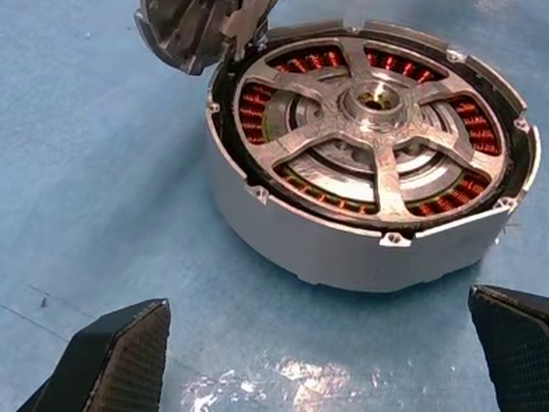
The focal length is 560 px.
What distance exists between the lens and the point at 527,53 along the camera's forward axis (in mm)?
247

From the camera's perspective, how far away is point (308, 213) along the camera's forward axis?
0.445 feet

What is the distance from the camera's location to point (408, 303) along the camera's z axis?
0.16 metres

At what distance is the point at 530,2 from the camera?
10.94 inches

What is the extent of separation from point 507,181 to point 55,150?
0.458 ft

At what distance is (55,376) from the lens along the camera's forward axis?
7.3 centimetres

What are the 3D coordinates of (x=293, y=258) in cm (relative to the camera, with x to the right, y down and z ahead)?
(0.5, 1.4, 14.0)

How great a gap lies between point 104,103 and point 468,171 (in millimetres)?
126

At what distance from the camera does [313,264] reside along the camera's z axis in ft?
0.46

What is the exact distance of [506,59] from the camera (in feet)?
0.79

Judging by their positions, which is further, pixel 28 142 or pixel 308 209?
pixel 28 142

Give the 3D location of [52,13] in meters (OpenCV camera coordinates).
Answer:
(-0.092, -0.080, 0.232)

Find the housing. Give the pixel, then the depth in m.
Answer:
(364,198), 0.143 m

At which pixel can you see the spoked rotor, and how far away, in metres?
[388, 185], 0.142 metres

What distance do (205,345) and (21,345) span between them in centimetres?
4.7

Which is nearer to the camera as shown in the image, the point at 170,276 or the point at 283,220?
the point at 283,220

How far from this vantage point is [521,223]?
0.18 m

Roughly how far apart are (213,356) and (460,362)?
6.6 cm

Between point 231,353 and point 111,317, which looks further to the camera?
point 231,353
